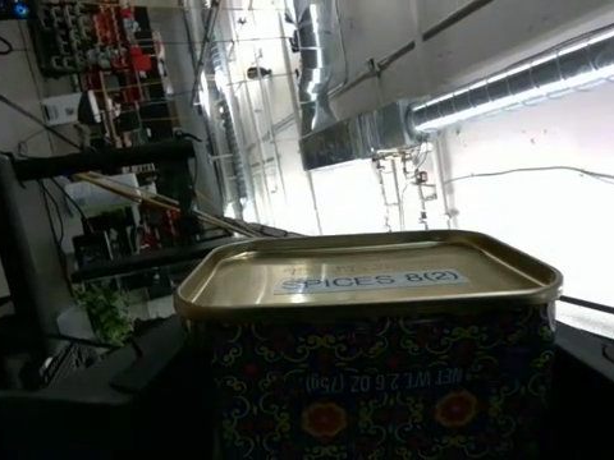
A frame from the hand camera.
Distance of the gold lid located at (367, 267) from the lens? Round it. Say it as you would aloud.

nine centimetres

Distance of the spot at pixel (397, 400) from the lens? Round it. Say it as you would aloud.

seven centimetres

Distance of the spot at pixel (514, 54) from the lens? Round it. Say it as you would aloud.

two hundred nineteen centimetres

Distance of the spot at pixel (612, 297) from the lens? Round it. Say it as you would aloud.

one hundred ninety-eight centimetres

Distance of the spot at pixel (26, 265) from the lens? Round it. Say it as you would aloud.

ninety-one centimetres

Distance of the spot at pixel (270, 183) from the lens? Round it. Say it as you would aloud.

five hundred sixty-seven centimetres

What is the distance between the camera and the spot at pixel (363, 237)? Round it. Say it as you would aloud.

ten centimetres

